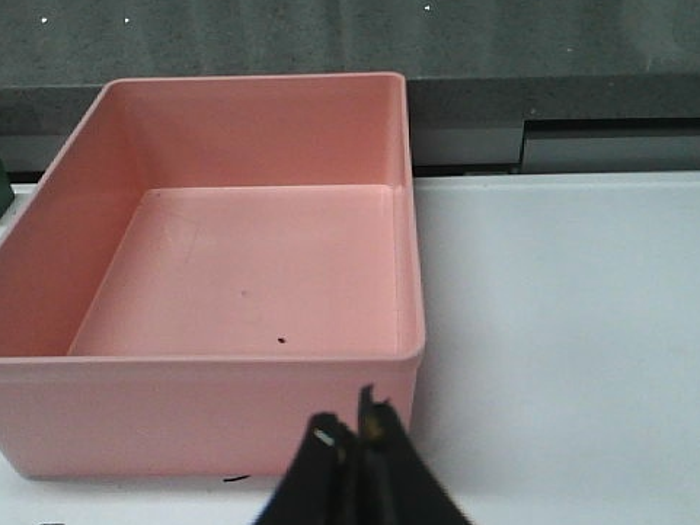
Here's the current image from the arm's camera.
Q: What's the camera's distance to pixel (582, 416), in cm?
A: The camera is 43.0 cm from pixel (582, 416).
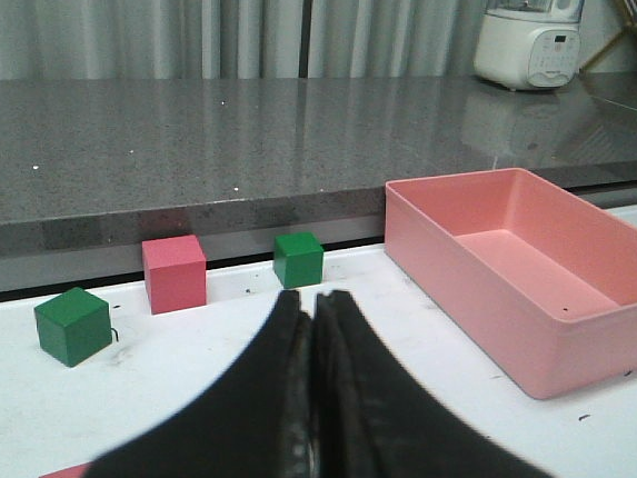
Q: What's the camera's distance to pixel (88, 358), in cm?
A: The camera is 53.9 cm from pixel (88, 358).
